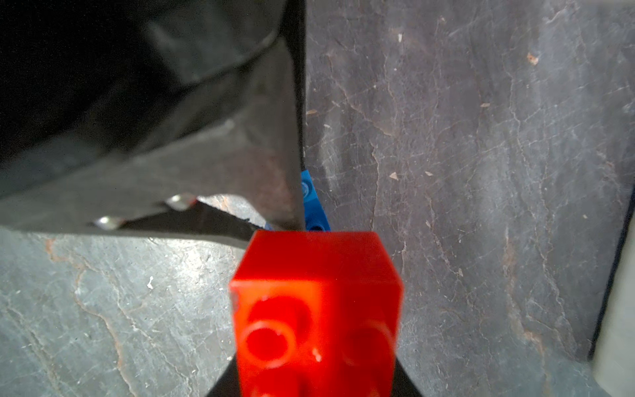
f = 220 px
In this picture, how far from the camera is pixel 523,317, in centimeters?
18.1 centimeters

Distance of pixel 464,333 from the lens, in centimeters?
17.7 centimeters

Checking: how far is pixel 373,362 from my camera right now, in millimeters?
54 millimeters

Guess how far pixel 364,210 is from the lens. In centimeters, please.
14.8 centimeters

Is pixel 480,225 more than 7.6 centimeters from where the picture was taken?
yep

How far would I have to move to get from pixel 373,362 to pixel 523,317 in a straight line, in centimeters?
20.9 centimeters

